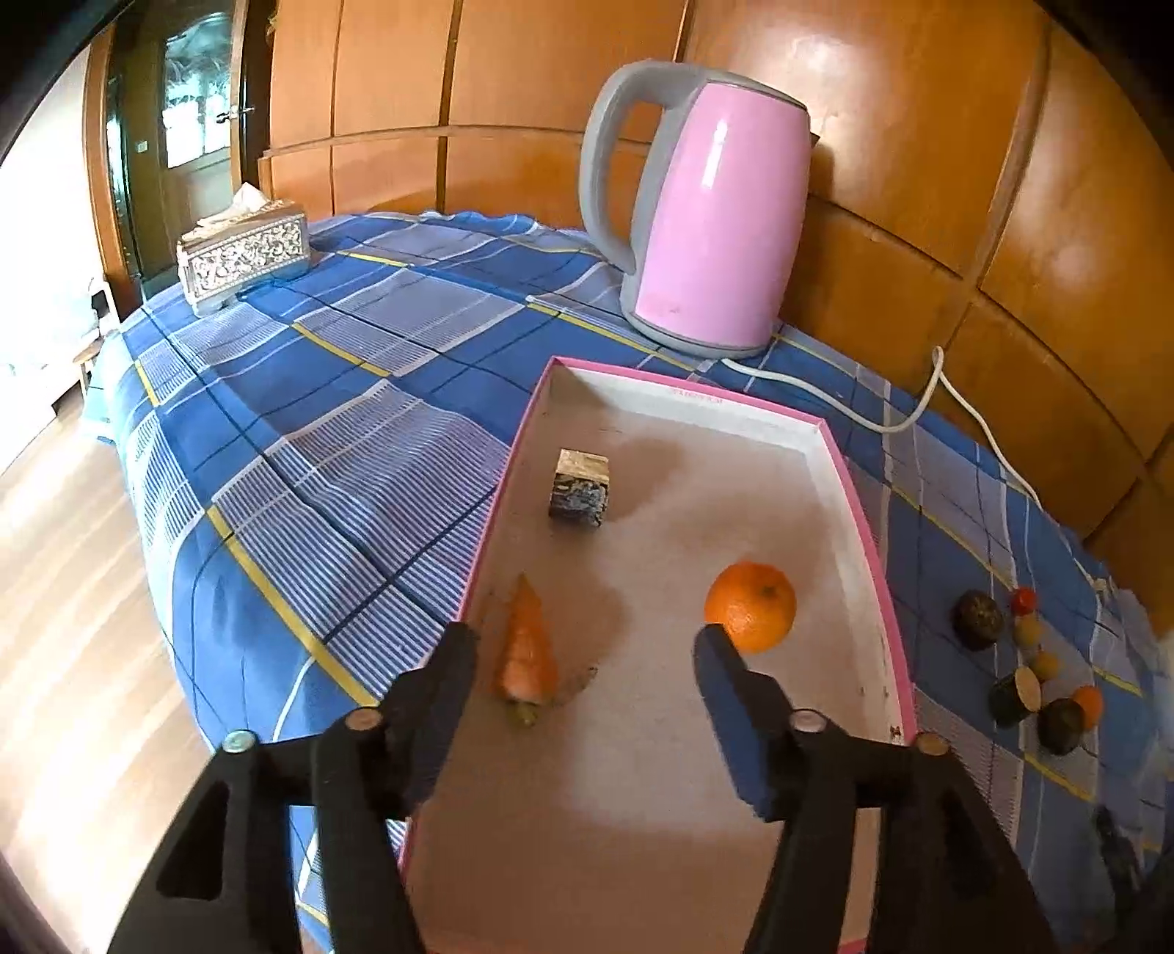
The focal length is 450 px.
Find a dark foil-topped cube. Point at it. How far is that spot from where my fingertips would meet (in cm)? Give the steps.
Where the fingertips would meet: pixel (581, 627), depth ~ 13.1 cm
Dark foil-topped cube: pixel (580, 475), depth ~ 19.8 cm
Forward = object depth - fingertip depth = 19.8 - 13.1 = 6.7 cm
Right of the fingertips ~ 0.0 cm
Down from the fingertips ~ -5.0 cm
Straight-line distance = sqrt(forward**2 + right**2 + down**2) = sqrt(6.7**2 + 0.0**2 + (-5.0)**2) = 8.4 cm
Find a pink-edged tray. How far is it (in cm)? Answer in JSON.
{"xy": [593, 829], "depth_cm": 12.9}
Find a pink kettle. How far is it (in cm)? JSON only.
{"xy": [706, 260], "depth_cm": 29.4}
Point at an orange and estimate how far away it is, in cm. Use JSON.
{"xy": [752, 597], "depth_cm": 16.3}
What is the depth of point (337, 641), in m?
0.162
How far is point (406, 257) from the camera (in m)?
0.456
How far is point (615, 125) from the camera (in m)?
0.231
